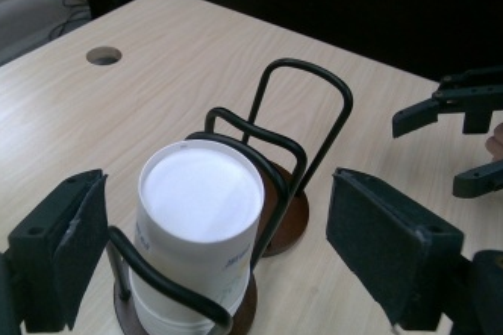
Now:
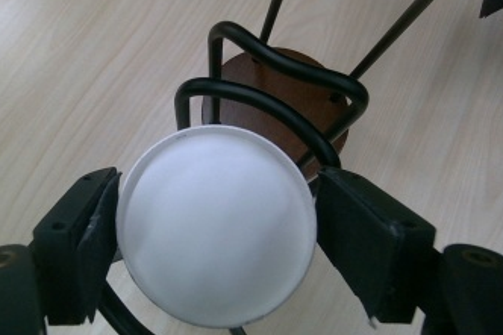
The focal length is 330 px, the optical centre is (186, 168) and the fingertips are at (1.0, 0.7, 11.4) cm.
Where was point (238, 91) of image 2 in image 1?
[226, 141]
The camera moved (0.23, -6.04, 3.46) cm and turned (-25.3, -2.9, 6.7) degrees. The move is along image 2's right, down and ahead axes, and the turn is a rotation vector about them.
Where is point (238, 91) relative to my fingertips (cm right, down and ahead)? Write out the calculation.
Match in image 1: (226, 141)
Lens distortion: small
Corrected for the turn = (226, 141) rotated by (25.3, 2.9, -6.7) degrees = (237, -30)
Disparity in y = -30 - 91 = -121 px
Pixels from centre = -30 - 168 = -198 px
Depth = (focal length * move down - pixels from centre * move ahead) / disparity = (330 * (-6.04) - (-198) * 3.46) / (-121) = (-1993.2 - (-685.08)) / (-121) = -1308.12 / (-121) = 10.8 cm
Right of the camera = (x - centre x) * depth / focal length = (238 - 186) * 10.8 / 330 = 1.7 cm
Down from the camera = (y - centre y) * depth / focal length = (91 - 168) * 10.8 / 330 = -2.5 cm
From the fingertips = (right, down, depth) - fingertips = (1.7, -2.5, 10.8) - (1.0, 0.7, 11.4) = (0.7, -3.2, -0.6) cm
Is that point where the fingertips would close? no
